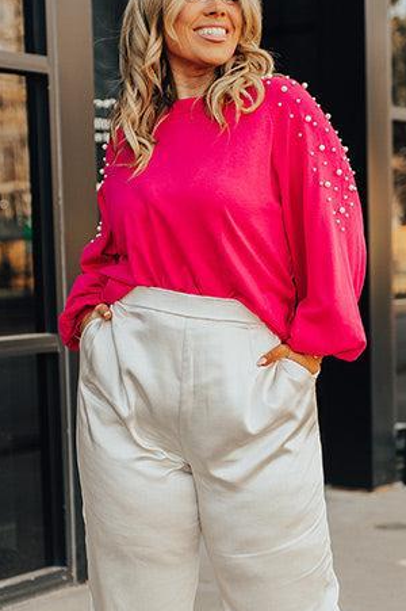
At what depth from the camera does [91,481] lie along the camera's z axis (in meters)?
2.92

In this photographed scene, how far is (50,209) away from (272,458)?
9.34 feet

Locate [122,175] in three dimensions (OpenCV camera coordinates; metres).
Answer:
(-0.17, -0.28, 2.96)

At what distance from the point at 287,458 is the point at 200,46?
34.6 inches

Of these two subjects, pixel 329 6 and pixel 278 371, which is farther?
pixel 329 6

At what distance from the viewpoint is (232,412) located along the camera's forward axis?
109 inches

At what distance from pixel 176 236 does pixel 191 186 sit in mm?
111

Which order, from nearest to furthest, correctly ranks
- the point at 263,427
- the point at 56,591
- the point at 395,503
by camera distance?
the point at 263,427 → the point at 56,591 → the point at 395,503

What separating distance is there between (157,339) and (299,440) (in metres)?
0.37

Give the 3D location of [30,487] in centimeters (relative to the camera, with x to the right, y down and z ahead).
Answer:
(-69, 73, 544)

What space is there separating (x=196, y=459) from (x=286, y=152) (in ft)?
2.17

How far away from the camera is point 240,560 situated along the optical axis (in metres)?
2.82

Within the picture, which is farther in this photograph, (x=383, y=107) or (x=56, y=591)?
(x=383, y=107)

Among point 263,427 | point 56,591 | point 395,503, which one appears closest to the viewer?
point 263,427

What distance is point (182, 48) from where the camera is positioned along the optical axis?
9.54 feet

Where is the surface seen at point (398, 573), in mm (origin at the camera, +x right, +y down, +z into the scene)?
(832, 1137, 5721)

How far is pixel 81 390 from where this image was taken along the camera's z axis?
2.96 m

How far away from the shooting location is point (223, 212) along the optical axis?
2786 millimetres

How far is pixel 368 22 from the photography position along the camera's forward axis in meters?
7.68

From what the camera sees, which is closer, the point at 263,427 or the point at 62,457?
the point at 263,427

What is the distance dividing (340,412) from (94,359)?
4.97 m

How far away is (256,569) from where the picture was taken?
281 centimetres

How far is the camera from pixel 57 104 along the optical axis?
5.47 m
